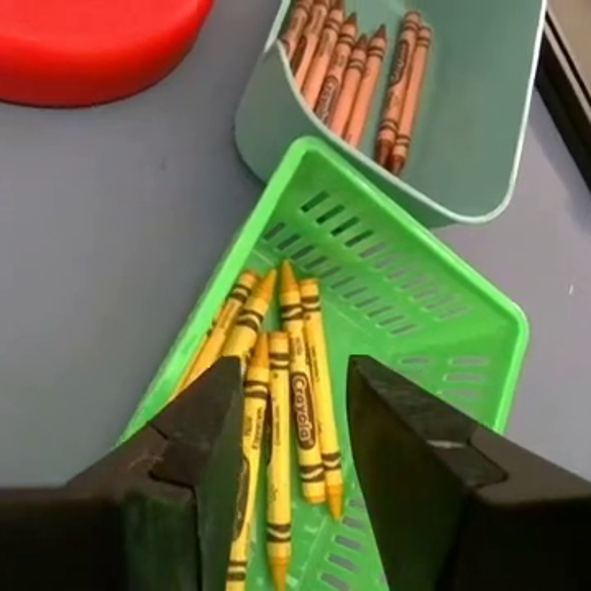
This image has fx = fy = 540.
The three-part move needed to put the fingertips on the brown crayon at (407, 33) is 7 cm to the right, 8 cm up and 20 cm forward.
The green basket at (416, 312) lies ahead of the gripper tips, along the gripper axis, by 10 cm.
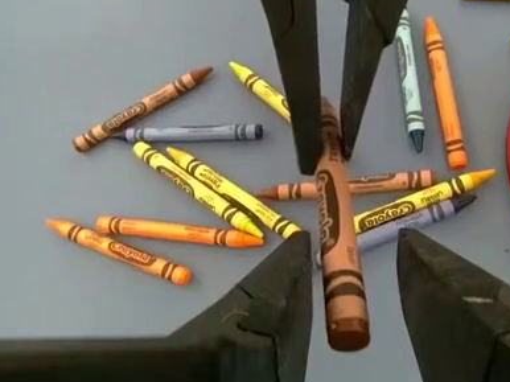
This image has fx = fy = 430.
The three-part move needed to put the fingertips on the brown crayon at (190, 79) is 8 cm to the left, 2 cm up and 16 cm forward.
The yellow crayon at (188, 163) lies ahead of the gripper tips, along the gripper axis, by 13 cm.
